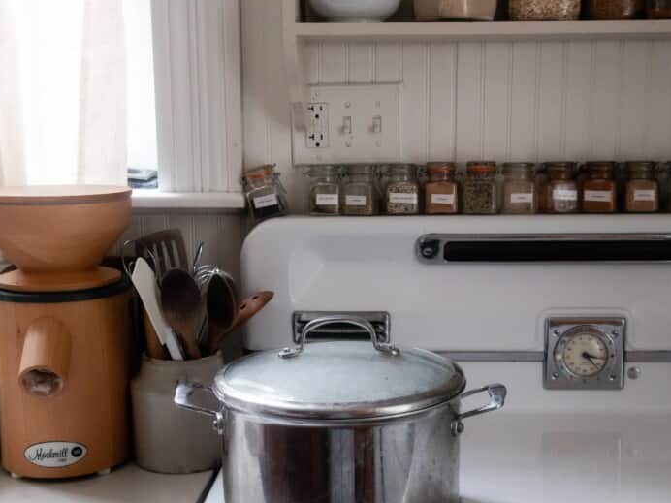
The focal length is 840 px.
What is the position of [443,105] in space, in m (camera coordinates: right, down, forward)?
(0.17, -0.23, 1.33)

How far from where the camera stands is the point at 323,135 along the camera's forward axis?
1351 millimetres

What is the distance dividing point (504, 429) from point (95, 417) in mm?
586

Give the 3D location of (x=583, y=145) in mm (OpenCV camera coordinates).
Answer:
(395, -169, 1329)

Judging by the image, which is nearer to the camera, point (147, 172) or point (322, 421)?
point (322, 421)

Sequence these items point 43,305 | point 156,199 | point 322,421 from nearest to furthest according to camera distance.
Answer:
1. point 322,421
2. point 43,305
3. point 156,199

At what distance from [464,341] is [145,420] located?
1.58 feet

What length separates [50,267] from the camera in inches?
44.7

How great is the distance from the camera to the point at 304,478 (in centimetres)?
87

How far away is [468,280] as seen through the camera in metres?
1.26

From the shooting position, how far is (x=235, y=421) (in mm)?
915

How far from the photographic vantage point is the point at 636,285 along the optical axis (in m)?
1.24

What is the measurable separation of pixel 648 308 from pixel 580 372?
0.14 meters

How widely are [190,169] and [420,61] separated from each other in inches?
15.8

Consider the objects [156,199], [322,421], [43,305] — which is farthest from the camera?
[156,199]

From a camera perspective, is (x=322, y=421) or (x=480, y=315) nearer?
(x=322, y=421)

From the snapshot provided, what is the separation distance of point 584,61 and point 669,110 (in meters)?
0.16

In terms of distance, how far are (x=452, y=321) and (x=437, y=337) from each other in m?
0.03

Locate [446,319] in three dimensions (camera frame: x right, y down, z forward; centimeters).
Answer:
(17, 10, 126)

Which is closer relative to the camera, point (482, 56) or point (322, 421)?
point (322, 421)

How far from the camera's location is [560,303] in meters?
1.25

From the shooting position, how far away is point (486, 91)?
133 cm

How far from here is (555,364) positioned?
49.5 inches
